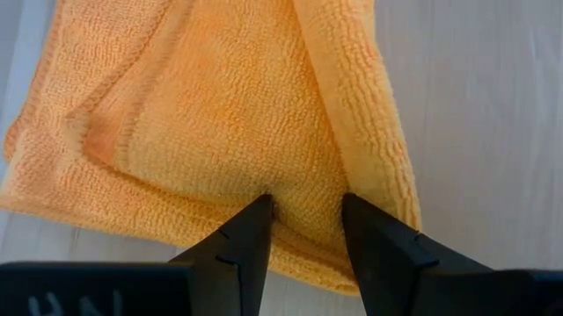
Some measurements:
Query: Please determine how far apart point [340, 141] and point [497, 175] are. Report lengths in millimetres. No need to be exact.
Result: 54 mm
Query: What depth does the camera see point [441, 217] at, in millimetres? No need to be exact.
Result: 97 mm
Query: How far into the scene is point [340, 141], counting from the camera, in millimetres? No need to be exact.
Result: 101 mm
